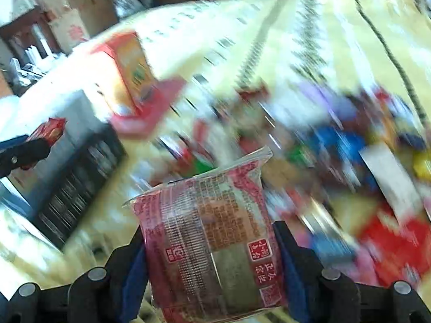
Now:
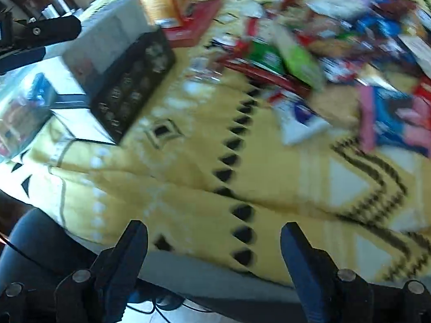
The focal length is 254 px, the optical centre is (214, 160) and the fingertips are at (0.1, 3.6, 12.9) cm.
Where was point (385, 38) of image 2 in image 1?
[342, 161]
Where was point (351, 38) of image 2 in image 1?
[304, 156]
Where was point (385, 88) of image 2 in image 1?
[326, 237]
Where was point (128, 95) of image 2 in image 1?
[70, 202]
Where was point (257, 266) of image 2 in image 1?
out of view
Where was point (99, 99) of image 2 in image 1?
[40, 211]
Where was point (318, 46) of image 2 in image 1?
[264, 171]
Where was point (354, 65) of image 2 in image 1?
[300, 197]
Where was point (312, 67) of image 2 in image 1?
[250, 203]
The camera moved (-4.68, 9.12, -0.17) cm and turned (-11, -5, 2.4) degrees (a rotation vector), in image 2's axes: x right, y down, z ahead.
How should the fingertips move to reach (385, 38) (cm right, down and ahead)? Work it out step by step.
In image 1: (342, 161)
Lens distortion: too large to triangulate
Estimated depth ≈ 21.0 cm
Right of the camera ≈ 19.0 cm
Down from the camera ≈ -13.7 cm
From the fingertips = (right, down, depth) - fingertips = (19.0, -13.7, 21.0) - (0.1, 3.6, 12.9) = (18.9, -17.3, 8.1) cm
Is that point where the fingertips would close? no
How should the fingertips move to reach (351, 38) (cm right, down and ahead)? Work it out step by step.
In image 1: (304, 156)
Lens distortion: too large to triangulate
Estimated depth ≈ 24.1 cm
Right of the camera ≈ 16.1 cm
Down from the camera ≈ -14.5 cm
From the fingertips = (right, down, depth) - fingertips = (16.1, -14.5, 24.1) - (0.1, 3.6, 12.9) = (16.0, -18.1, 11.2) cm
Is that point where the fingertips would close? no
